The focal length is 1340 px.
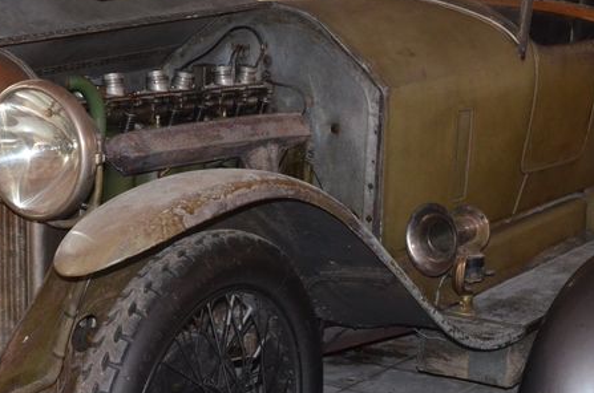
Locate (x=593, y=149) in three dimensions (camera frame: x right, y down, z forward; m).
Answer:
(1.08, -0.17, 4.99)

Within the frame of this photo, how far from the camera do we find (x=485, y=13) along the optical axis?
4.45 meters

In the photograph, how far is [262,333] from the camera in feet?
10.4

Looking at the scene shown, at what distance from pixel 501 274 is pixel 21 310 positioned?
1.85 meters

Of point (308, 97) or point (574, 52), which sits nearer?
point (308, 97)

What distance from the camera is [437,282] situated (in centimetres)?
410

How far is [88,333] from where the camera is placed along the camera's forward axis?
10.3 ft

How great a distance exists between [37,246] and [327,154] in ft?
3.40

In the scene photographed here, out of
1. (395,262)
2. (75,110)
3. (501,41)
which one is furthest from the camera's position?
(501,41)

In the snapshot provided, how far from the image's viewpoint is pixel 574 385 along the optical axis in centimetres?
279

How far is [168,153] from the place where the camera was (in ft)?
10.7

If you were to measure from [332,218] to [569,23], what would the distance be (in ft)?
7.47

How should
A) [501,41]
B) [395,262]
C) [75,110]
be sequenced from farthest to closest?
[501,41], [395,262], [75,110]

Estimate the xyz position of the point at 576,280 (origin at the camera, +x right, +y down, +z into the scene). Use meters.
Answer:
(0.62, 0.19, 3.02)

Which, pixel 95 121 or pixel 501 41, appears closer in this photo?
pixel 95 121

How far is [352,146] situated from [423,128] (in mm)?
263

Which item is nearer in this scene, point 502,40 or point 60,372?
point 60,372

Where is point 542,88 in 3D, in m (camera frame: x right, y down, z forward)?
(0.82, -0.36, 4.54)

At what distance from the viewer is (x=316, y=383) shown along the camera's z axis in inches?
131

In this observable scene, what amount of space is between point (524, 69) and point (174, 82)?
1374 millimetres

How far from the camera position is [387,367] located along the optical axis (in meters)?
5.05

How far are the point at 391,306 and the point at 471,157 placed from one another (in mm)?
742

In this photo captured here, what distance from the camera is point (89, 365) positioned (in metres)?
2.75
